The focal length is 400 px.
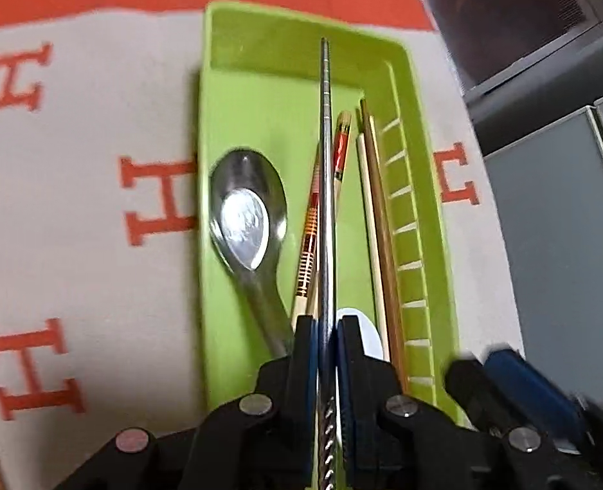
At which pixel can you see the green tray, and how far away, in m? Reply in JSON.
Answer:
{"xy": [219, 116], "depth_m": 0.202}

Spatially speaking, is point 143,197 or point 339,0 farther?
point 339,0

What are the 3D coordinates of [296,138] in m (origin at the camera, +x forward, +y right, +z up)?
(0.217, -0.003, 0.060)

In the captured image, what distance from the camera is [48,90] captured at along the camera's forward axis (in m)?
0.169

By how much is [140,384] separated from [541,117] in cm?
66.2

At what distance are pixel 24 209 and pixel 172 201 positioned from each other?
0.254ft

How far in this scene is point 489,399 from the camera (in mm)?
124

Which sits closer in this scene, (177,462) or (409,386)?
(177,462)

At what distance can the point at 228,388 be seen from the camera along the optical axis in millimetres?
178

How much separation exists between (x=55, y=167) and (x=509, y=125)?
67.6cm

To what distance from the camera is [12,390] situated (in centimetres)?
14.0

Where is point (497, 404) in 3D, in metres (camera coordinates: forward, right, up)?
(0.121, 0.069, -0.058)

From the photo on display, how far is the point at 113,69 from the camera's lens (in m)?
0.185

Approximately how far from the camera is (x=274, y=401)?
8.4cm

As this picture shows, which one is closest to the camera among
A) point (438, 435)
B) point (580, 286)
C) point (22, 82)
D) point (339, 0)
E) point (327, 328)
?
point (438, 435)

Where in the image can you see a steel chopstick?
(325, 148)

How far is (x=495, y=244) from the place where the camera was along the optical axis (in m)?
0.255

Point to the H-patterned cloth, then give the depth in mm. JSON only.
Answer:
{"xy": [78, 128], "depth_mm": 174}

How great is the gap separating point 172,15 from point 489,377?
254 mm

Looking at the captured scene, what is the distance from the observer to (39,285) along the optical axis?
0.509 feet
